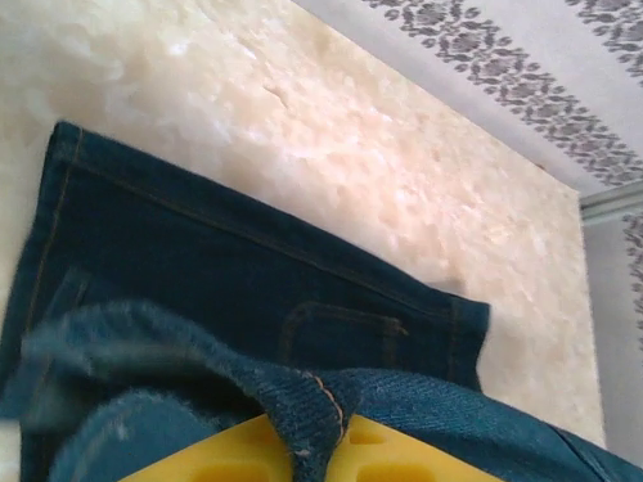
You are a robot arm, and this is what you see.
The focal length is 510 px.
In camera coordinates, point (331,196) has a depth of four hundred seventy-five millimetres.
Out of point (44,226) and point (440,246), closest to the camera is point (44,226).
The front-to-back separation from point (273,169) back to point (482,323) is one hundred twenty millimetres.
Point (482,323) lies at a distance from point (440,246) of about ninety-six millimetres.
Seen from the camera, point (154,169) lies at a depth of three hundred fifty-two millimetres.
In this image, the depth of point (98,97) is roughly three hundred fifty millimetres.
